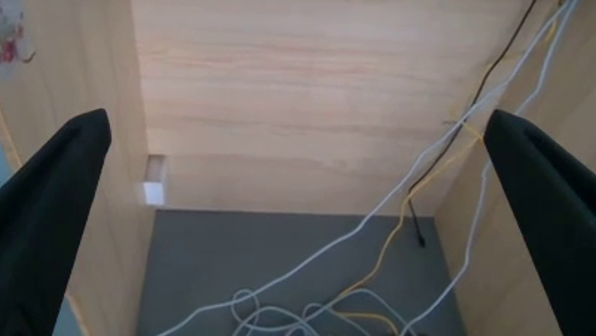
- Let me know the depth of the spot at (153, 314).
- about 102.6 centimeters
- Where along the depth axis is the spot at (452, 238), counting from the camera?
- about 118.0 centimeters
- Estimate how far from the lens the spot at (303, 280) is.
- about 112.7 centimeters
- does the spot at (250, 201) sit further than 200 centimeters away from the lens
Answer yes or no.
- no
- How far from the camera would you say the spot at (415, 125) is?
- about 104.4 centimeters
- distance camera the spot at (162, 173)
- about 101.7 centimeters
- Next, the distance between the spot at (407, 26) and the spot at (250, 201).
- about 56.0 centimeters
